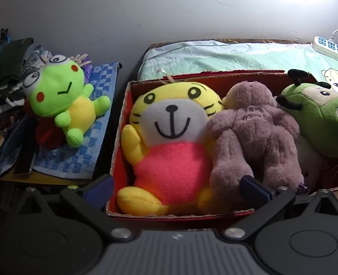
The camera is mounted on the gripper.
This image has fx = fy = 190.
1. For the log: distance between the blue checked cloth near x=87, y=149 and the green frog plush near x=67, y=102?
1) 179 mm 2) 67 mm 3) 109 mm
3) 109 mm
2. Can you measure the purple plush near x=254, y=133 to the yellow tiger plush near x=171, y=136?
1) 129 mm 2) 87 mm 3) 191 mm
2) 87 mm
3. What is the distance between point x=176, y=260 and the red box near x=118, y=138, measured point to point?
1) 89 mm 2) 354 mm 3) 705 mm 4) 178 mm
4) 178 mm
